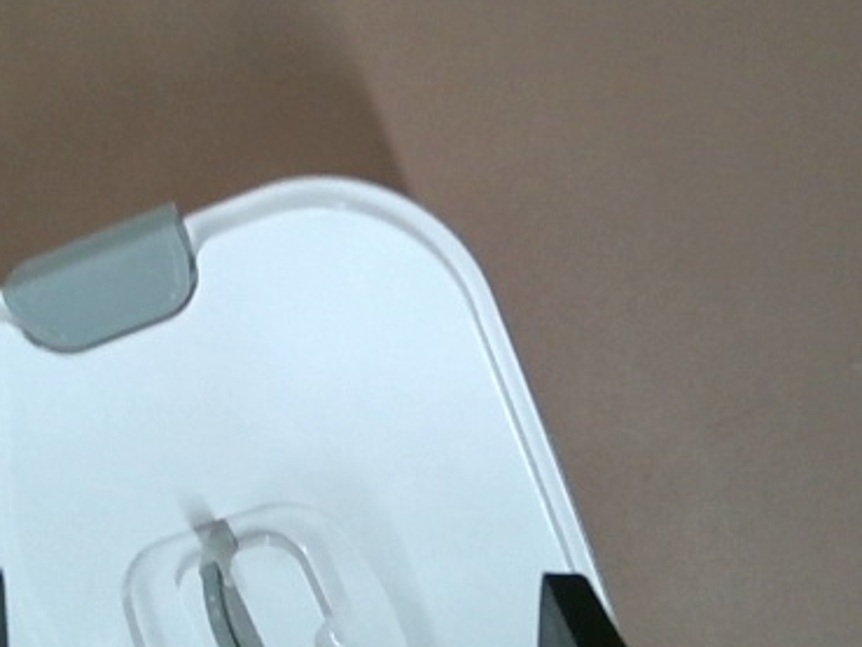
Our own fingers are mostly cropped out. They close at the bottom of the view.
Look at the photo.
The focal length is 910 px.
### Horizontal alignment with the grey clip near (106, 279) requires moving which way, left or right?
Left.

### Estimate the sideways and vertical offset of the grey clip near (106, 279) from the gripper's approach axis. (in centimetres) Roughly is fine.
6 cm to the left, then 5 cm up.

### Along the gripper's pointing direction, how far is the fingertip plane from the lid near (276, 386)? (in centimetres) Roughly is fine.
14 cm.

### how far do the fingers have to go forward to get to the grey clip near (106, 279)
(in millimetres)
130 mm.

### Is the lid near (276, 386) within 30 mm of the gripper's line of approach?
Yes.

